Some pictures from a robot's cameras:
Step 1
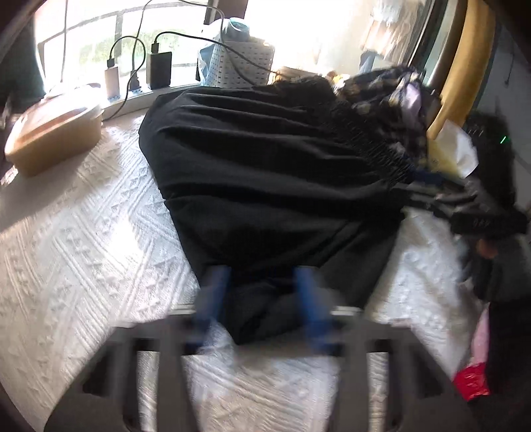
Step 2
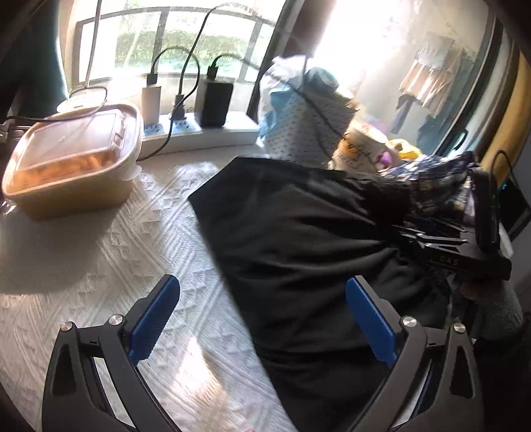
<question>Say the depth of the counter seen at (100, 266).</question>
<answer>12.3 centimeters</answer>
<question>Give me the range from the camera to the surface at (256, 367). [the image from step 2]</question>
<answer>11.6 centimeters</answer>
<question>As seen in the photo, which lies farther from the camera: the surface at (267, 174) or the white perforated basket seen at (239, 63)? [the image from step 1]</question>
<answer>the white perforated basket seen at (239, 63)</answer>
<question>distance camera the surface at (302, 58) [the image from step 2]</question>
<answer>19.0 centimeters</answer>
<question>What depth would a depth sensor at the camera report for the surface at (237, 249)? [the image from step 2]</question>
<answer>15.6 centimeters</answer>
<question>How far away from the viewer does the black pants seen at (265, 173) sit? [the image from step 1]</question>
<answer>15.6 centimeters</answer>
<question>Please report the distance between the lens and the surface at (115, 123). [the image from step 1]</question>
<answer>22.0 centimeters</answer>
